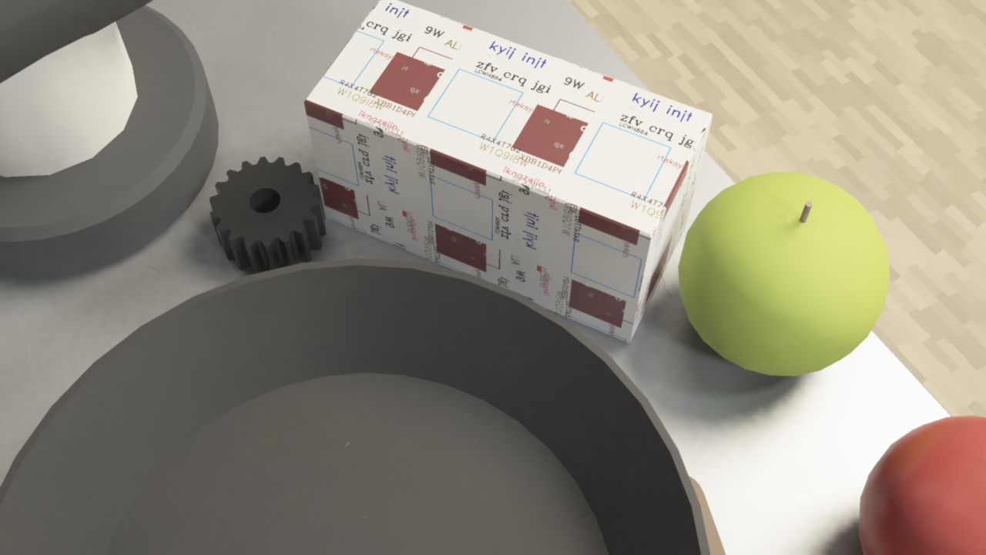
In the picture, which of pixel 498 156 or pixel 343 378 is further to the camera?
pixel 343 378

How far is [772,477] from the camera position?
0.452 m

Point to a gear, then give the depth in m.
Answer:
[268,215], 0.488 m

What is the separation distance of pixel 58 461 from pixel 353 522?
10.5 centimetres

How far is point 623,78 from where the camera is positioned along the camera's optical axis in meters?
0.557

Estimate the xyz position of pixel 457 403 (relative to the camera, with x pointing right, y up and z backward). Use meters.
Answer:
(-0.014, -0.049, -0.461)

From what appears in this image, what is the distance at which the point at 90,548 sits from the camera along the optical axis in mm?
425

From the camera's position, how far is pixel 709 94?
5.431 ft

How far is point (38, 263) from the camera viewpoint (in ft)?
1.590

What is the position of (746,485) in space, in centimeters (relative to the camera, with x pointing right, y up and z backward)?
(9.5, -7.8, -45.0)

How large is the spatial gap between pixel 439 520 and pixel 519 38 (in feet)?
0.802

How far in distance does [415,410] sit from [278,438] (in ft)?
0.174

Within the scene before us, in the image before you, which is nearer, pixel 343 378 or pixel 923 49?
pixel 343 378

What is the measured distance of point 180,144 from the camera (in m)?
0.493

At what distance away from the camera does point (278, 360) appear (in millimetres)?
460

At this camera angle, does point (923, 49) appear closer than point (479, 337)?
No

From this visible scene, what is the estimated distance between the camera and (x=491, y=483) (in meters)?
0.444

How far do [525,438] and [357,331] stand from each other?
0.251 feet
